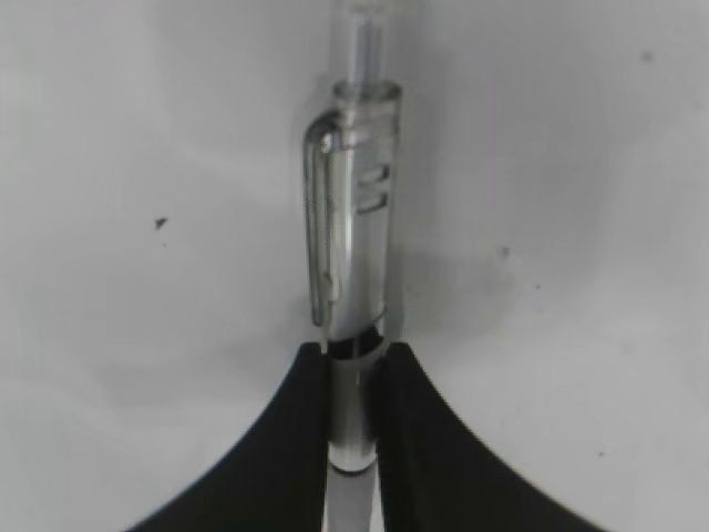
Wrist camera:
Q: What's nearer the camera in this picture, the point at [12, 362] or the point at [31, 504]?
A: The point at [12, 362].
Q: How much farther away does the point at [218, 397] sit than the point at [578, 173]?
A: 33 millimetres.
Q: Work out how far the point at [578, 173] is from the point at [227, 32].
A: 65 millimetres.
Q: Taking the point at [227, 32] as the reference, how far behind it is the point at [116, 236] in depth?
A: 21 millimetres.
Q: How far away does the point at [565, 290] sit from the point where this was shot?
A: 116 millimetres.
